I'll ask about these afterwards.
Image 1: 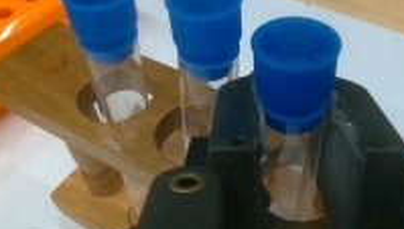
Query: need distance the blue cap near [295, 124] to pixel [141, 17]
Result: Roughly 25.0 cm.
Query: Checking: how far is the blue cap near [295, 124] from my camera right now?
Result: Roughly 7.3 cm.
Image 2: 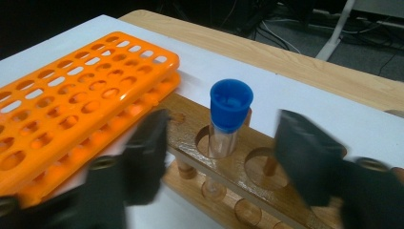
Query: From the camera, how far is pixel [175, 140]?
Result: Roughly 11.4 cm.
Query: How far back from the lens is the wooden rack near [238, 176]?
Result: Roughly 9.9 cm.
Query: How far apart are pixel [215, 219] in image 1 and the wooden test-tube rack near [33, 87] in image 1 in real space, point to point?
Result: Roughly 9.6 cm.
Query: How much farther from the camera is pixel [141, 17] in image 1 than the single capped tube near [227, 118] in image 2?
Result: 22.6 cm.
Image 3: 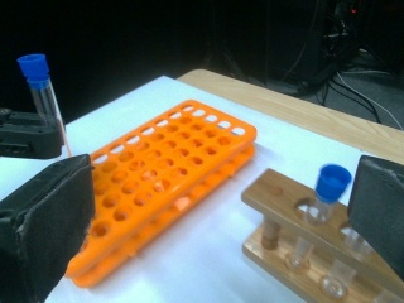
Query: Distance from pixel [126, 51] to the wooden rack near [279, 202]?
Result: Roughly 122.7 cm.
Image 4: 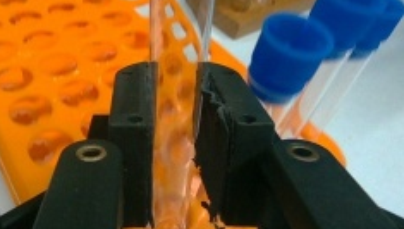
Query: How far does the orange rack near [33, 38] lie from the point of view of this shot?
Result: Roughly 18.4 cm.
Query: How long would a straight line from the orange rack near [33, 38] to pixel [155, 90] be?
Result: Roughly 13.7 cm.
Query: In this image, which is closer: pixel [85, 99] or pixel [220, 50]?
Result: Pixel [85, 99].
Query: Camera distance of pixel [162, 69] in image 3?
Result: Roughly 144.1 cm.
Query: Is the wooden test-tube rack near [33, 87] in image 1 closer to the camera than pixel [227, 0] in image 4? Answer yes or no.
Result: Yes.
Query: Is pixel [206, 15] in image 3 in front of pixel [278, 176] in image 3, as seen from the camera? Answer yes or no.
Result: No.
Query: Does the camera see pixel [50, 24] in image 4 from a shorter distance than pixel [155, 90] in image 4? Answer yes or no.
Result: No.
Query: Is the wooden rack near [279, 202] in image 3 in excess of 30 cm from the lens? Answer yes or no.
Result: No.
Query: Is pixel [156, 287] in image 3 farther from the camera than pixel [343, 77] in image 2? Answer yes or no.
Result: No.
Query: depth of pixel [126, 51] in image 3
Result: Roughly 124.1 cm.
